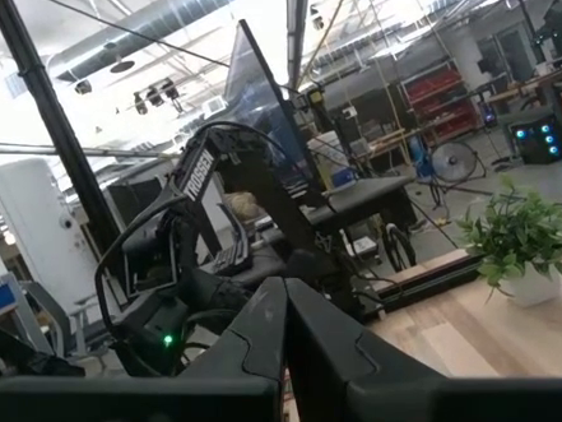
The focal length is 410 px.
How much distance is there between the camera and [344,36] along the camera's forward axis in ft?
14.193

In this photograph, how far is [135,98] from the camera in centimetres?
427.5

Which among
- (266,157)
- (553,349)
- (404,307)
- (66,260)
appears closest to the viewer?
(553,349)

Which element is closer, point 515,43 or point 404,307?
point 404,307

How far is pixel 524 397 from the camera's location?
37 millimetres

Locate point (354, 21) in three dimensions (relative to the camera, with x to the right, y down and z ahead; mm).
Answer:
(737, -1920, 4314)

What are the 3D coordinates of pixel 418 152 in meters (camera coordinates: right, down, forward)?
(1.387, -0.593, 4.372)

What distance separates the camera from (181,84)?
4.455 m

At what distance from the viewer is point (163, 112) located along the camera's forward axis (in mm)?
4467

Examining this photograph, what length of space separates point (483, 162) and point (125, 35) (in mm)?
3563

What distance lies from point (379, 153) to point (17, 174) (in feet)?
11.295

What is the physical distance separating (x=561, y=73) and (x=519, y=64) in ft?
1.166

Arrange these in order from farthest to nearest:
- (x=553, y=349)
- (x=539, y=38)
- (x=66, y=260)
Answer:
(x=539, y=38) > (x=66, y=260) > (x=553, y=349)

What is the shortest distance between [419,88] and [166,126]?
2680 mm

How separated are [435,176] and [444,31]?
1.434 metres

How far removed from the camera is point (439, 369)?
1.796ft

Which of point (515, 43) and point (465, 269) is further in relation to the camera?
point (515, 43)

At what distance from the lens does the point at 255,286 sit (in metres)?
1.136

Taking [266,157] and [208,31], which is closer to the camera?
[266,157]

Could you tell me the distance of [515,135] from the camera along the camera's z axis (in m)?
4.235

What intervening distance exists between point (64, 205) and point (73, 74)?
1.180 meters

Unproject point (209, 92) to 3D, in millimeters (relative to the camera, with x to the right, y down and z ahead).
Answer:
(-785, -1289, 4498)

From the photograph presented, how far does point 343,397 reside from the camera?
61 mm
